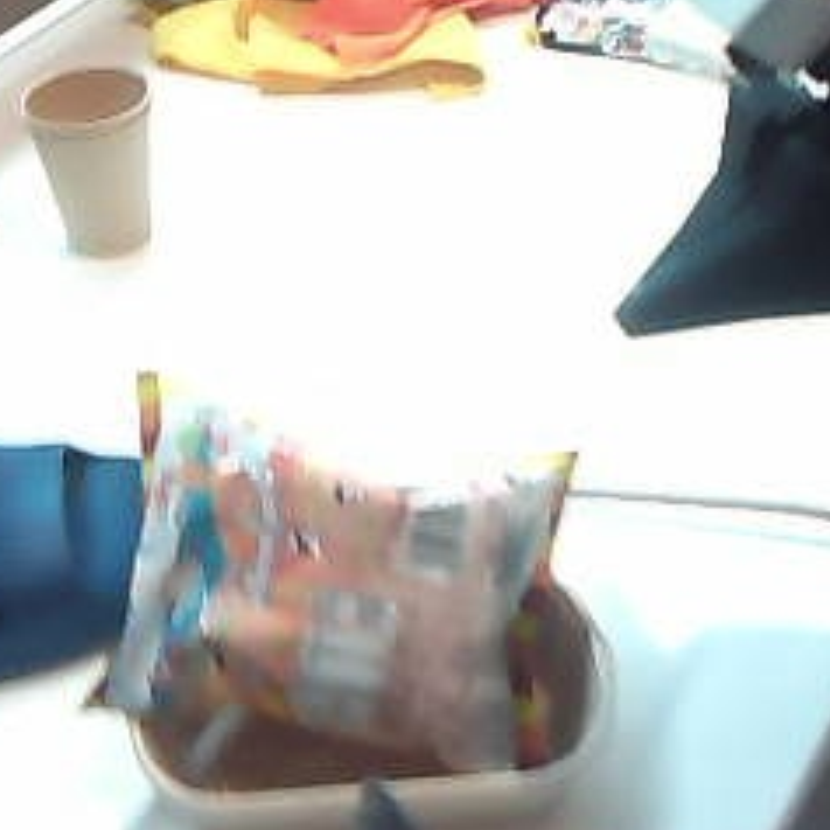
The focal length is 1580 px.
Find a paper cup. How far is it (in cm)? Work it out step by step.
Location: (82, 120)
Endpoints: (85, 71), (85, 253)
Size in pixels = 253 − 71 = 182 px
Physical size ≈ 10.9 cm
Distance = focal length × physical size / size in pixels = 1580 × 10.9 / 182 = 94.6 cm
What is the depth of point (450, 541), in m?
0.605
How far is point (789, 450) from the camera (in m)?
0.775
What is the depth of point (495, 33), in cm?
113.5
